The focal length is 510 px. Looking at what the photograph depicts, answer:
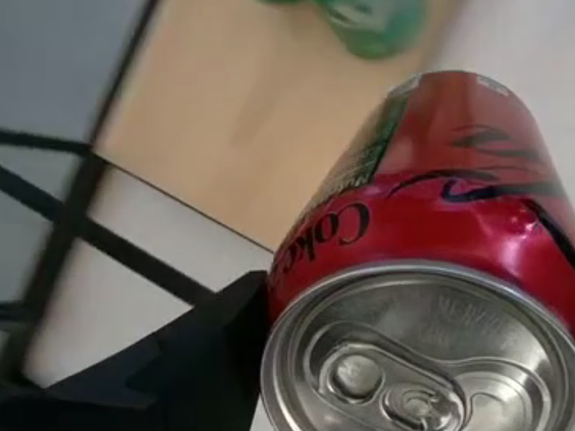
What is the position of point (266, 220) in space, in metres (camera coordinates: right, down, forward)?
(-0.014, 0.003, 0.368)

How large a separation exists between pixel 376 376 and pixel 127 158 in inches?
13.84

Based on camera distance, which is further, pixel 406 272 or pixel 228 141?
pixel 228 141

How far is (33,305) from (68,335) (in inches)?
1.59

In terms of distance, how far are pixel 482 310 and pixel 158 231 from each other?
38.9cm

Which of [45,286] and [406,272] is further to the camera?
[45,286]

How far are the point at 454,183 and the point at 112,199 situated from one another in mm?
409

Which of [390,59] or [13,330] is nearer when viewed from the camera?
[390,59]

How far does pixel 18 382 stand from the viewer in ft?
1.615

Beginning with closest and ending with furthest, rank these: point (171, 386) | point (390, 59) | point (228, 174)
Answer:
point (171, 386) → point (390, 59) → point (228, 174)

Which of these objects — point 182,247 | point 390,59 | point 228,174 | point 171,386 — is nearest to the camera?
point 171,386

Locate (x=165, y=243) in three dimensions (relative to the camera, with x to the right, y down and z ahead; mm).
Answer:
(-99, 23, 440)

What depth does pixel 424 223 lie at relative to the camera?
81 millimetres

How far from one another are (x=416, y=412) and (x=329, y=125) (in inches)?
11.15

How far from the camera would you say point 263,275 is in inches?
4.17

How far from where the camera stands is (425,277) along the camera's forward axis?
0.078m

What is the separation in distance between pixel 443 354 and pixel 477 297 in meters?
0.013

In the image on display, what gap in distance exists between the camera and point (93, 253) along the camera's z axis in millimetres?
470

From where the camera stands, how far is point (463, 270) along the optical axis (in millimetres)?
74

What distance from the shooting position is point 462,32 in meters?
0.369

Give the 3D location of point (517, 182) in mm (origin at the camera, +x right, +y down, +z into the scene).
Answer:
(41, -6, 88)

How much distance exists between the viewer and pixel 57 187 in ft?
1.556

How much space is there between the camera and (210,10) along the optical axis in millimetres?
382
